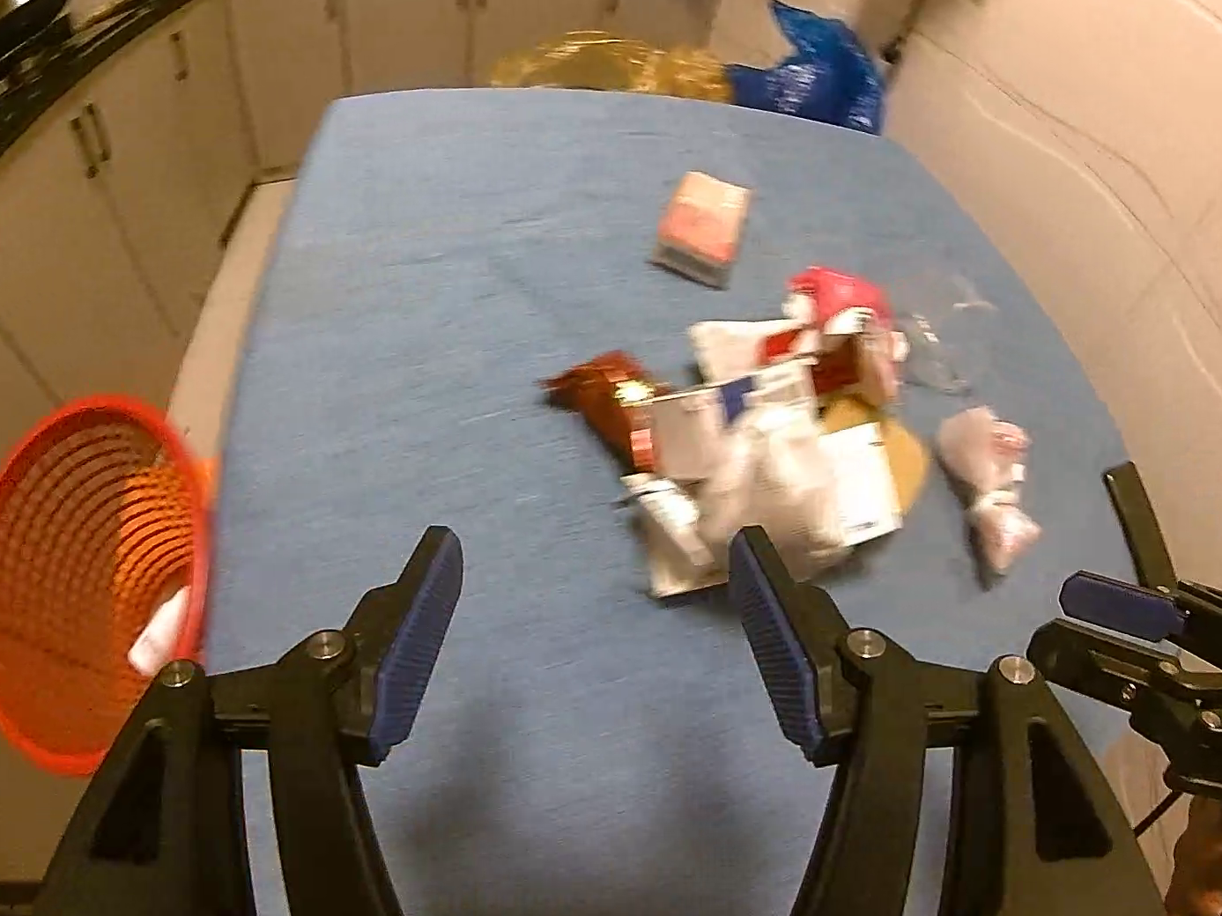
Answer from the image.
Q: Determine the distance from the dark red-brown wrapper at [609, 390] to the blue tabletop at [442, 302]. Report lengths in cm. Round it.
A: 12
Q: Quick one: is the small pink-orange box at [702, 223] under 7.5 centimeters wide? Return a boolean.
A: true
